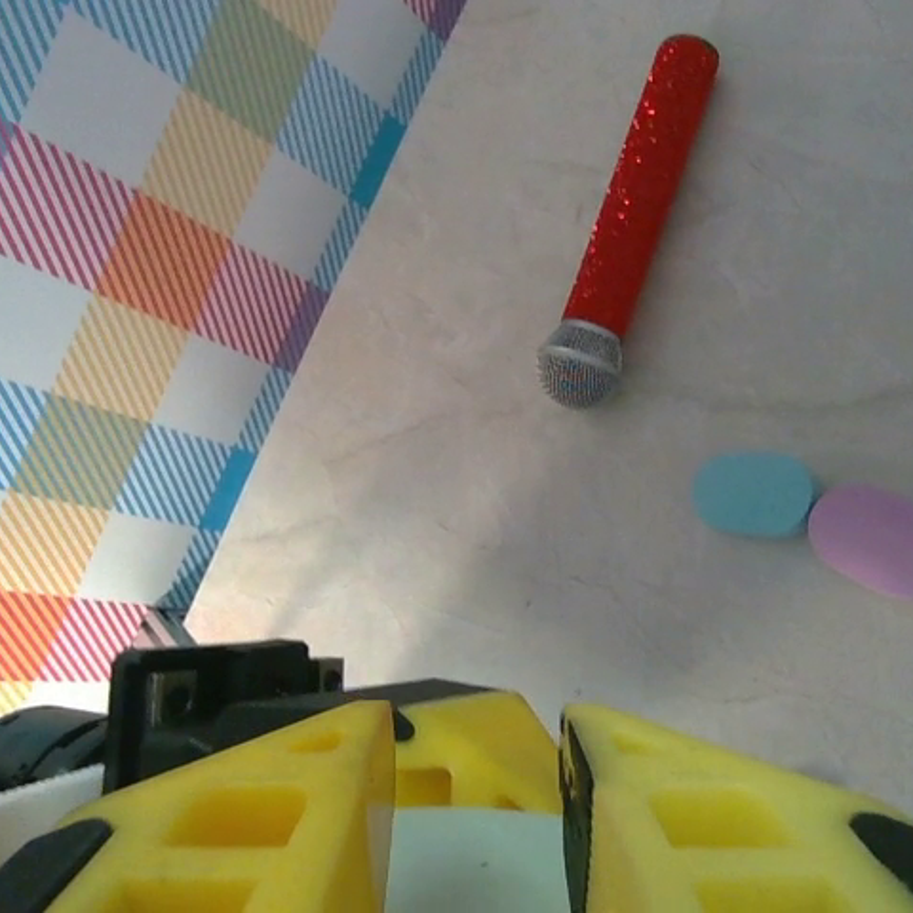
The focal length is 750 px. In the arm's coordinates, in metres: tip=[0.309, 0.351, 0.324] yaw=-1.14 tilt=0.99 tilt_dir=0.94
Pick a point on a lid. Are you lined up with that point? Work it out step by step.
Lid: pixel (474, 866)
Where the gripper would land if it went straight down: (892, 736)
Error right in the picture ≈ -0.018 m
Error up in the picture ≈ -0.018 m
Picture right, in the arm's axes = (cos(yaw), sin(yaw)) = (cos(-1.14), sin(-1.14)) = (0.418, -0.909)
Picture up, in the arm's axes = (-sin(yaw), cos(yaw)) = (0.909, 0.418)
Move = error right × picture right + error up × picture up = -0.018 × (0.418, -0.909) + (-0.018) × (0.909, 0.418) = (-0.024, 0.009) m
New position = tip + move = (0.309, 0.351) + (-0.024, 0.009) = (0.285, 0.360) m
Length of the move = √((-0.024)² + 0.009²) = 0.026 m
Lined up (within 0.02 m)? 0.026 ≥ 0.02, so no
